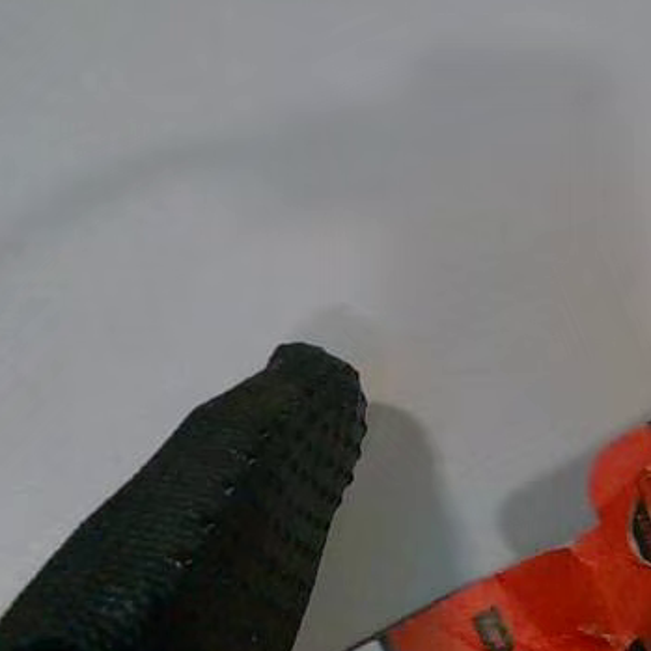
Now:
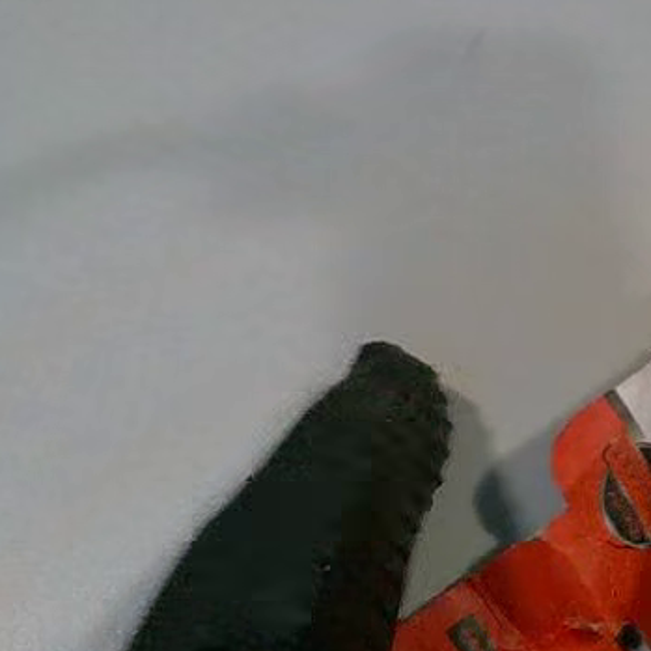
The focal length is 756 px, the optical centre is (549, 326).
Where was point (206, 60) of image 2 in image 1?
[369, 97]
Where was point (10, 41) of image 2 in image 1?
[200, 75]
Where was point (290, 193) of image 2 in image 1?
[451, 225]
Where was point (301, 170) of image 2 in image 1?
[459, 204]
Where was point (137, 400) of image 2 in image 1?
hidden
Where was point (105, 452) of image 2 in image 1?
hidden
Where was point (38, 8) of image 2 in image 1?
[222, 44]
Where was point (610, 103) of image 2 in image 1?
out of view
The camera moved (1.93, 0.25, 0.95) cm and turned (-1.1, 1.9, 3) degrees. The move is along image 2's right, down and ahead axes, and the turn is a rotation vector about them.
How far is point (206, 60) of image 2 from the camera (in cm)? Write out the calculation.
Match in image 1: (369, 97)
Lens distortion: small
Corrected for the turn = (369, 97) rotated by (1.1, -1.9, -3) degrees = (329, 90)
Parallax in x = 329 − 206 = 123 px
Pixels from centre = 329 − 549 = -220 px
Depth = (focal length × move right − pixels from centre × move ahead) ÷ parallax = (756 × 1.93 − (-220) × 0.95) ÷ 123 = (1459.08 − (-209)) ÷ 123 = 1668.08 ÷ 123 = 13.6 cm
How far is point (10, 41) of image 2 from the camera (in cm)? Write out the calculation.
Match in image 1: (200, 75)
Lens distortion: small
Corrected for the turn = (200, 75) rotated by (1.1, -1.9, -3) degrees = (153, 74)
Parallax in x = 153 − 10 = 143 px
Pixels from centre = 153 − 549 = -396 px
Depth = (focal length × move right − pixels from centre × move ahead) ÷ parallax = (756 × 1.93 − (-396) × 0.95) ÷ 143 = (1459.08 − (-376.2)) ÷ 143 = 1835.28 ÷ 143 = 12.8 cm
